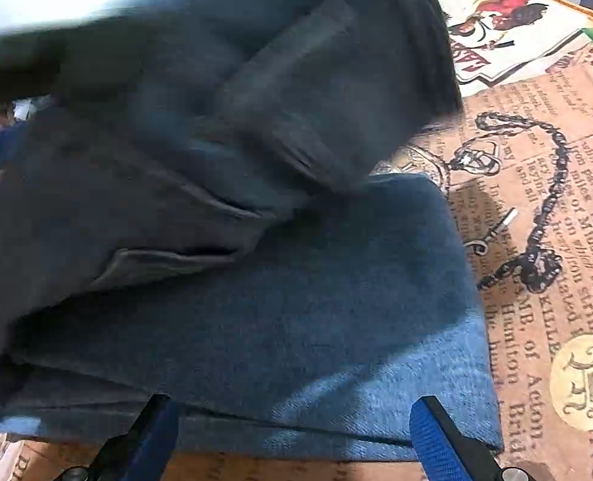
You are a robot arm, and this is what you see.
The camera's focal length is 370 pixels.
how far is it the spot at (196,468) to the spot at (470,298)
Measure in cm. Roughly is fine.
14

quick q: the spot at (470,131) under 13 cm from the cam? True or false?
false

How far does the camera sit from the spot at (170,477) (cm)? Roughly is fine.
12

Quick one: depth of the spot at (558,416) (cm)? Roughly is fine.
10

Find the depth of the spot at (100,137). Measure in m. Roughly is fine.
0.08

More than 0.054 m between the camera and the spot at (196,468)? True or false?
true

